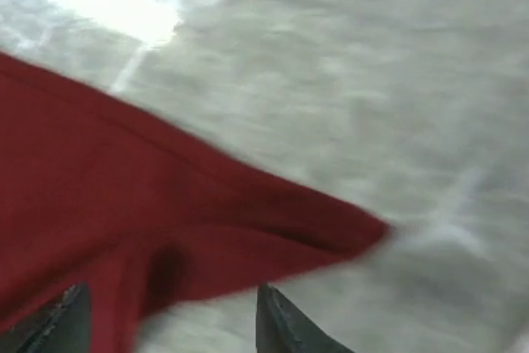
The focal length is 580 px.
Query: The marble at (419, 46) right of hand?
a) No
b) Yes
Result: b
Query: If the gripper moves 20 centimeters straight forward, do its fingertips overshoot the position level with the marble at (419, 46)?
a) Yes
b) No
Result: a
